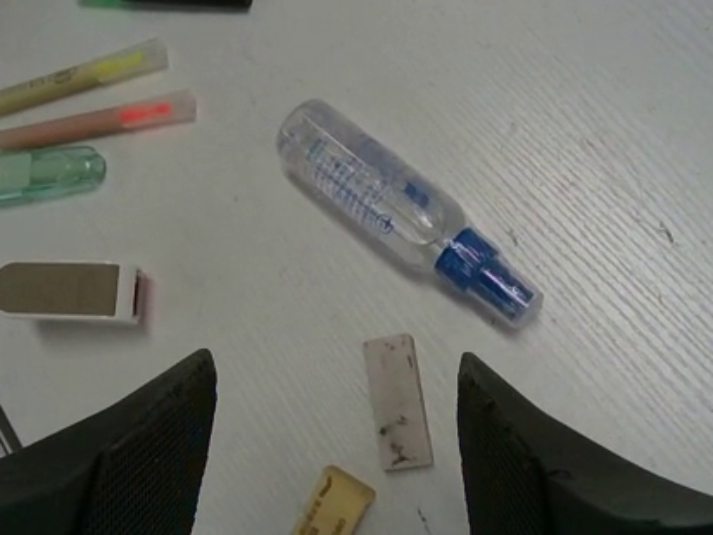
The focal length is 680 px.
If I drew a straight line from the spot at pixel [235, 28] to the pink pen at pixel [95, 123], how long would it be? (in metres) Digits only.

0.087

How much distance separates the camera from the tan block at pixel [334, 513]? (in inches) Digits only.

10.7

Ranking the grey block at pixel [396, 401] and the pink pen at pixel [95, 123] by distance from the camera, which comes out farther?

pink pen

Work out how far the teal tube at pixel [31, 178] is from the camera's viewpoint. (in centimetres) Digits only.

34.9

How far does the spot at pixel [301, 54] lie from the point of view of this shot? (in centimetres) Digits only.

33.4

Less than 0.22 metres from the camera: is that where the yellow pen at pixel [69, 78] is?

no

